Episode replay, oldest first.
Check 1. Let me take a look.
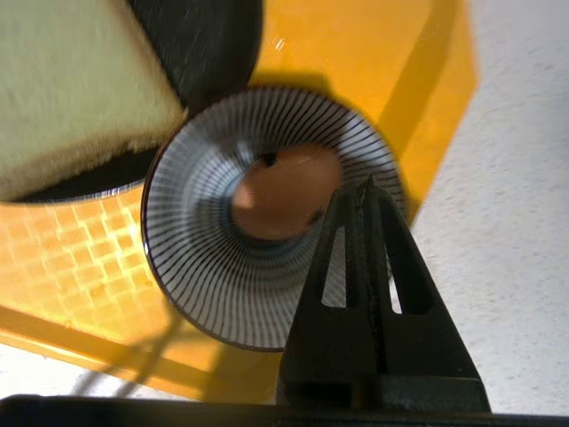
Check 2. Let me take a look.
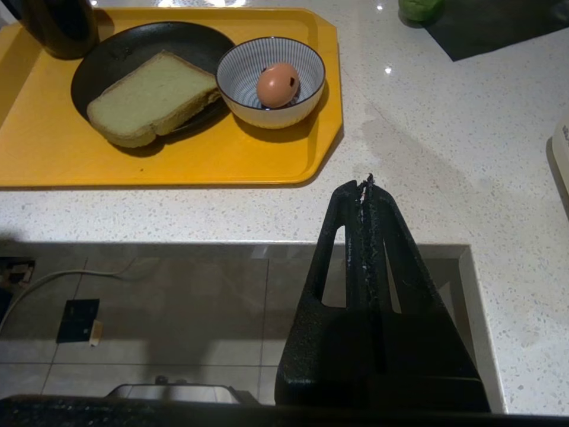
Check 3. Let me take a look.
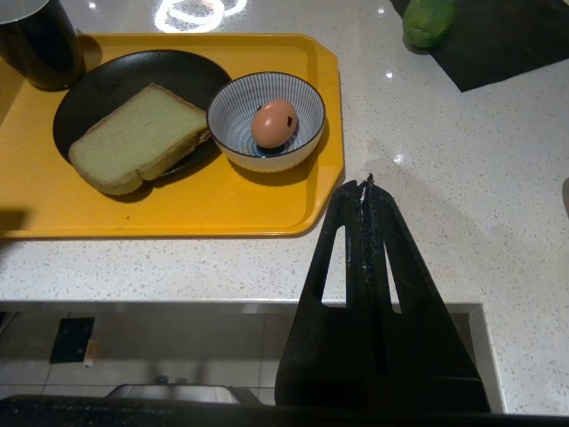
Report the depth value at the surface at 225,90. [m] 0.396
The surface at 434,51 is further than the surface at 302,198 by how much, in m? 0.103
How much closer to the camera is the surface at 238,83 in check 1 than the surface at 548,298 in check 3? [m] 0.132
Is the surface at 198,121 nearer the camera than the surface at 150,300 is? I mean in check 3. nope
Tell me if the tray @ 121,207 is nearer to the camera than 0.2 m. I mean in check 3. nope
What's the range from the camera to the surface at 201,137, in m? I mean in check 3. 0.414
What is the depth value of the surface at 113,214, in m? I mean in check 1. 0.199
